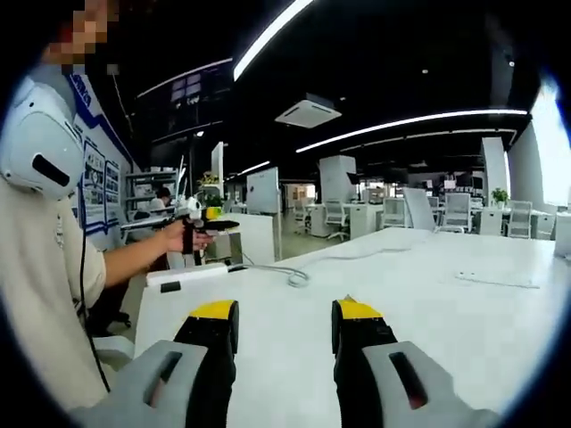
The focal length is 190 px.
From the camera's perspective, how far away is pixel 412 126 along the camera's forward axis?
3696mm

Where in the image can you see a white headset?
[36, 147]

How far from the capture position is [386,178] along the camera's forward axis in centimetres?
374.7

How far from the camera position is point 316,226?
453.2 cm

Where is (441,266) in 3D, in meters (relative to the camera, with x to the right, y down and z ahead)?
(0.419, 0.132, 0.361)

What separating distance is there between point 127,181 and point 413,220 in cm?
550.1

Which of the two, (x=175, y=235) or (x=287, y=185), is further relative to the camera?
(x=287, y=185)

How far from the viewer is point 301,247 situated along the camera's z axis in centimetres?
366.9

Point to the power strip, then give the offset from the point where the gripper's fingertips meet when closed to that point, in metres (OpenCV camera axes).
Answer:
(186,275), offset (-0.258, 0.091, 0.283)

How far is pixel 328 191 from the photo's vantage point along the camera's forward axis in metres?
5.98

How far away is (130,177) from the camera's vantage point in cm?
353.2

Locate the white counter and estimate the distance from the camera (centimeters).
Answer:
(428, 303), 22.9 centimeters

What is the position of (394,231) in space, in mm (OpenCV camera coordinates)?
(582, 76, 872)

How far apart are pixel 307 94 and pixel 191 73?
245.5cm

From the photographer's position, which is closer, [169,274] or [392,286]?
[392,286]

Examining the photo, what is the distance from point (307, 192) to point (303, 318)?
5798 millimetres

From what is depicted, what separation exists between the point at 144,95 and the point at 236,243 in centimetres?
166.1

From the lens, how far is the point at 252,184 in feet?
9.74

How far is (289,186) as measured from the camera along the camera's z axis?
5.80 metres
